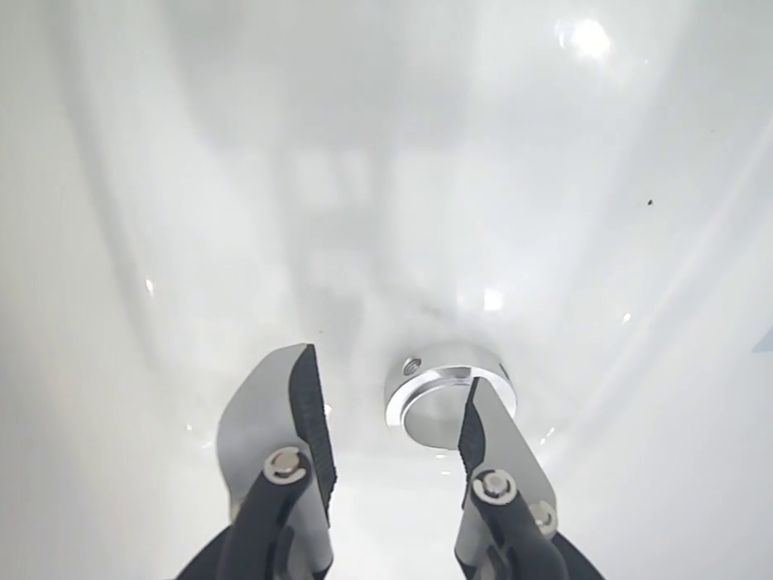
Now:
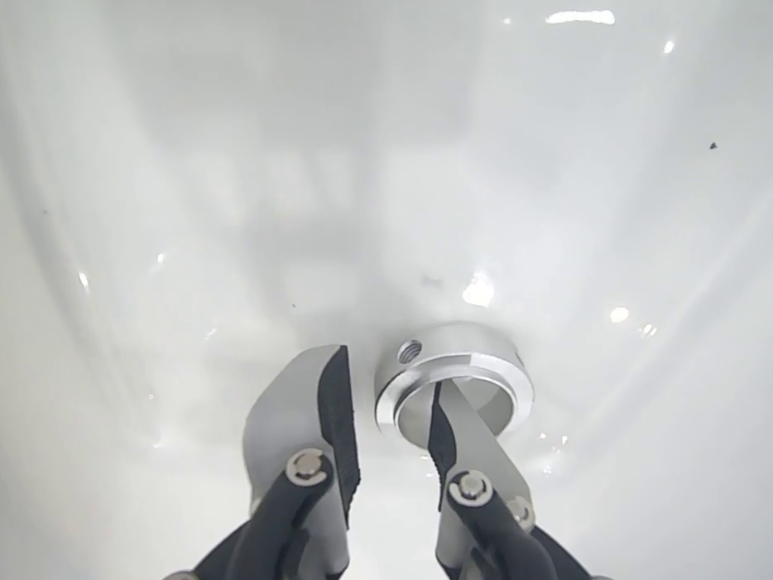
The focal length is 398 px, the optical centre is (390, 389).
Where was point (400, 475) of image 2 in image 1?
[418, 472]
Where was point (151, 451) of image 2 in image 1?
[197, 449]
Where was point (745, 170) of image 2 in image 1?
[696, 194]
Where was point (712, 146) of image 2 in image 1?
[663, 177]
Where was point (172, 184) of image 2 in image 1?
[226, 226]
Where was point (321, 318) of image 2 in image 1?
[344, 330]
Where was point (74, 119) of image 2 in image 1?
[150, 179]
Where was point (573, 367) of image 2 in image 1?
[563, 366]
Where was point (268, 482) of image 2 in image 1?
moved
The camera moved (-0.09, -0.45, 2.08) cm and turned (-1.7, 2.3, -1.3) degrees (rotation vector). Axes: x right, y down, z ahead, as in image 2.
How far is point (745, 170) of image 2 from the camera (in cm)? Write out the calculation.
In image 1: (696, 194)
Lens distortion: too large to triangulate
Depth ≈ 8.7 cm
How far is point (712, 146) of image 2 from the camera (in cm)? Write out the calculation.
In image 1: (663, 177)
Lens distortion: too large to triangulate
Depth ≈ 8.3 cm
